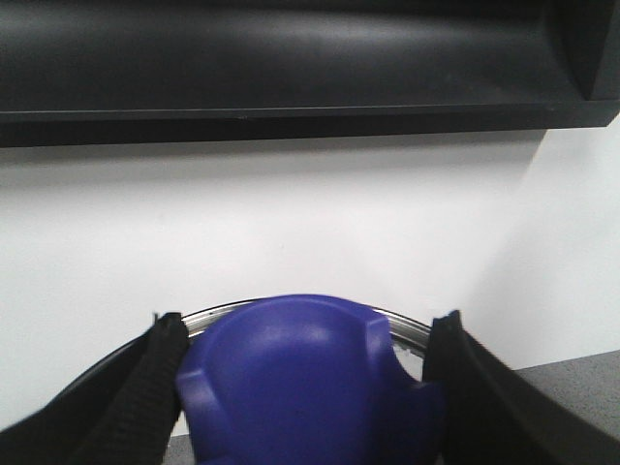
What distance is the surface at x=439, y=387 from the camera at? Relative to the camera, the surface at x=439, y=387 sits at a depth of 10.1 cm.
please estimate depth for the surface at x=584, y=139 Seen from the camera, the surface at x=584, y=139 lies at a depth of 48.8 cm.
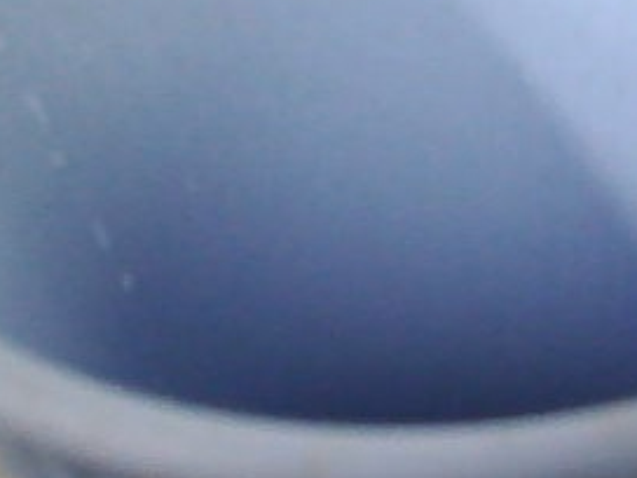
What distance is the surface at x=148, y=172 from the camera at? Relative to the camera, the surface at x=148, y=172 sits at a depth of 11.0 cm.
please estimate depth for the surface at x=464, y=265 Seen from the camera, the surface at x=464, y=265 lies at a depth of 13.3 cm.
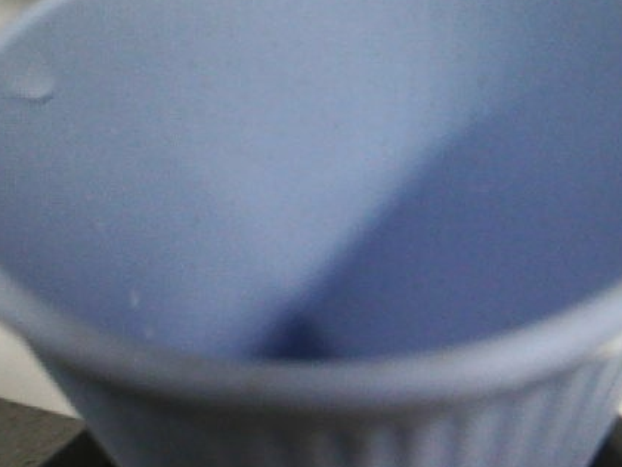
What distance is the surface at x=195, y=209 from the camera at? Relative to the camera, the surface at x=195, y=209 sits at a depth of 12.0 cm.
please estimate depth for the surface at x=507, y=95 Seen from the camera, the surface at x=507, y=95 lies at a depth of 11.1 cm.
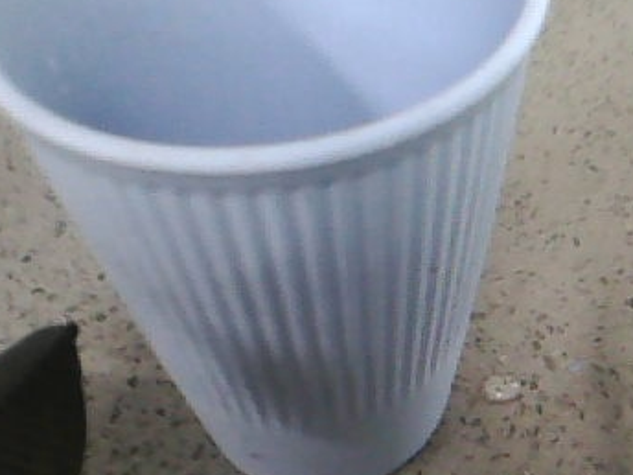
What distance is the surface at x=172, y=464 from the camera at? Relative to the camera, the surface at x=172, y=464 sits at a depth of 20.2 cm.
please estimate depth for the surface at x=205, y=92 Seen from the camera, the surface at x=205, y=92 lies at a depth of 17.5 cm.
